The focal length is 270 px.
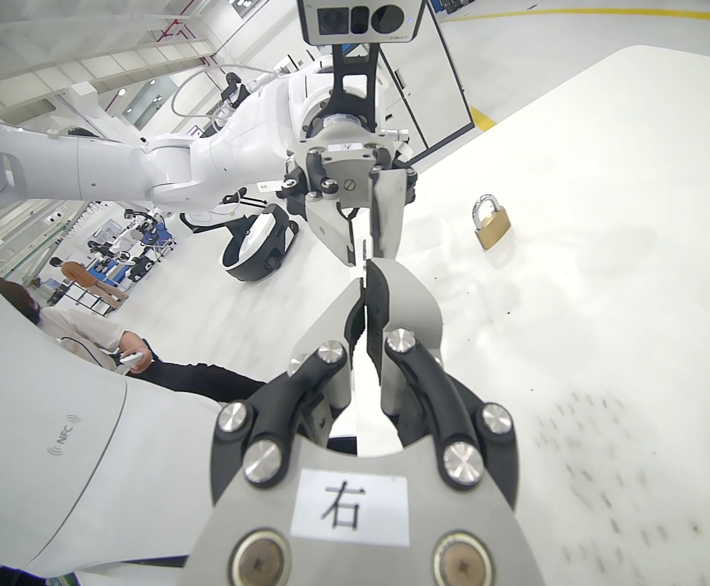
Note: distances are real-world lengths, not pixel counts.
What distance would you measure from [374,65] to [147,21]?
287.70 inches

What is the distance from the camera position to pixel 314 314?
1967 mm

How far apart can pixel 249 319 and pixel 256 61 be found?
553.4cm

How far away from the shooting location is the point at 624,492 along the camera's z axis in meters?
0.154

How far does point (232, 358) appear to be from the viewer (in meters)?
2.258

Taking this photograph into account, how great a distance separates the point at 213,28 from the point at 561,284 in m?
7.529

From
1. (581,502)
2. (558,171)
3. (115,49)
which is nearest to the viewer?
(581,502)

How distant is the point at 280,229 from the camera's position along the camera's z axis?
268.5cm

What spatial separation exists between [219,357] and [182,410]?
7.463 ft

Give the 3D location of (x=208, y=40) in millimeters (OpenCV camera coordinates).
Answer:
(-2980, -5112, 4911)

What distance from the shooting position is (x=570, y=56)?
1.741 metres

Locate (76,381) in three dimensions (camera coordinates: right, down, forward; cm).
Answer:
(-30.2, 9.7, 27.9)

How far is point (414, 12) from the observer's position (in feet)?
0.424

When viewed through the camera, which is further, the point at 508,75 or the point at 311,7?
the point at 508,75

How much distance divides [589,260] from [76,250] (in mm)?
6698

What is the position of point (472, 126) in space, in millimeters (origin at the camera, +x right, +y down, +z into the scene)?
(839, -1173, 1817)

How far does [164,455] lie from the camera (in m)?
0.299

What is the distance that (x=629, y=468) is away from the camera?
158 mm

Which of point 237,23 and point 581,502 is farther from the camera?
point 237,23

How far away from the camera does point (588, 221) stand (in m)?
0.266

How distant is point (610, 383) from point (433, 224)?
29.2 centimetres

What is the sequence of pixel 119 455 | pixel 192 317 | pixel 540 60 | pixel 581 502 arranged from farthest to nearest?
pixel 192 317 > pixel 540 60 > pixel 119 455 > pixel 581 502

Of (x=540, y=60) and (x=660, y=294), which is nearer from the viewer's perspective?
(x=660, y=294)
